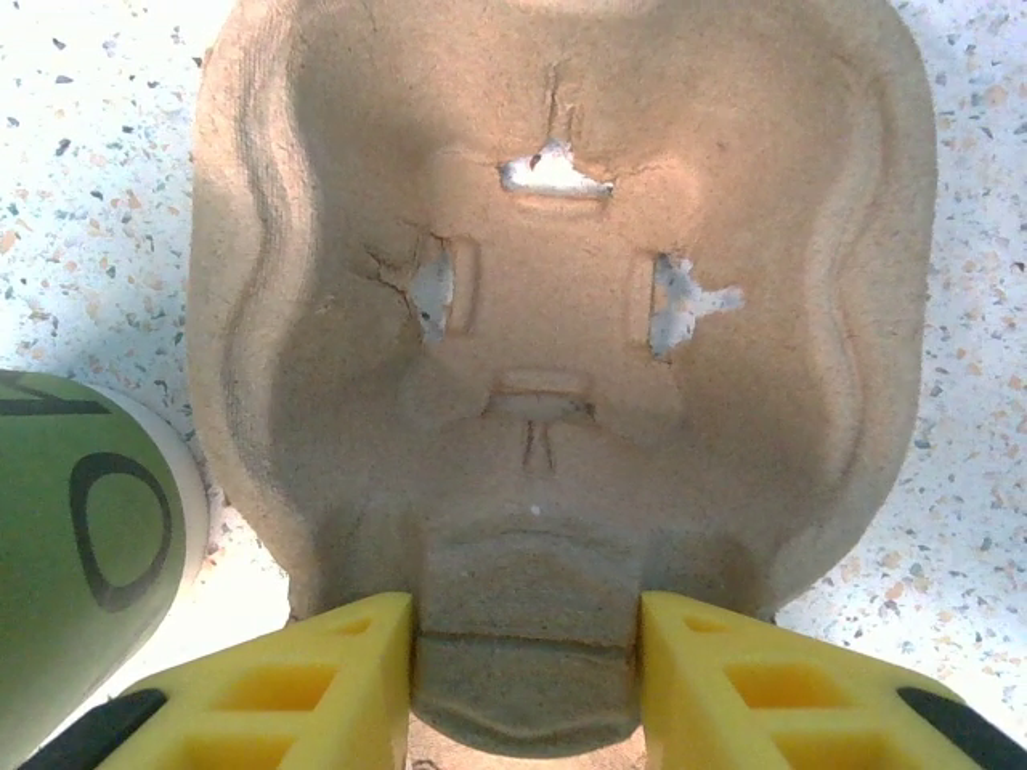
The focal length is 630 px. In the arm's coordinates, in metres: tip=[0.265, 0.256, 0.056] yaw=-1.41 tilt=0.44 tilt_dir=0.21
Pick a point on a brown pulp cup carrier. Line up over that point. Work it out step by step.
Brown pulp cup carrier: pixel (557, 281)
Spot straight below the gripper: (525, 624)
Error right in the picture ≈ 0.006 m
Error up in the picture ≈ 0.057 m
Picture right, in the arm's axes = (cos(yaw), sin(yaw)) = (cos(-1.41), sin(-1.41)) = (0.160, -0.987)
Picture up, in the arm's axes = (-sin(yaw), cos(yaw)) = (0.987, 0.160)
Move = error right × picture right + error up × picture up = 0.006 × (0.160, -0.987) + 0.057 × (0.987, 0.160) = (0.057, 0.003) m
Target = tip + move = (0.265, 0.256) + (0.057, 0.003) = (0.322, 0.259) m
Distance to move = √(0.057² + 0.003²) = 0.057 m
Lined up before moving (within 0.02 m)? 0.057 ≥ 0.02, so no
